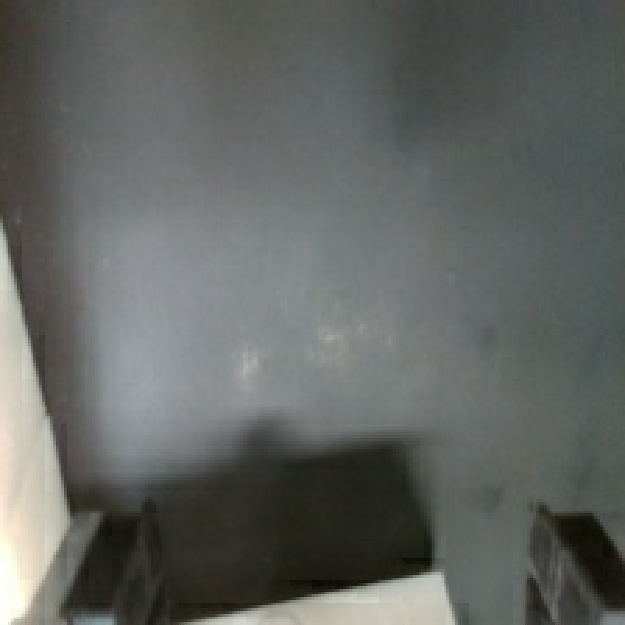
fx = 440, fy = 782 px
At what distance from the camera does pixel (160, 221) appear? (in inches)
4.1 inches
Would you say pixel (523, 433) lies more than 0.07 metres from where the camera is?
yes
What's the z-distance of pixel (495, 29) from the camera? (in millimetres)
100 millimetres
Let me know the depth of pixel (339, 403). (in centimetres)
12.6 centimetres
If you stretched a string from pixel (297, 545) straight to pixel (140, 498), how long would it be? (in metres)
0.048 metres
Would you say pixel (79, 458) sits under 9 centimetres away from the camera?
no
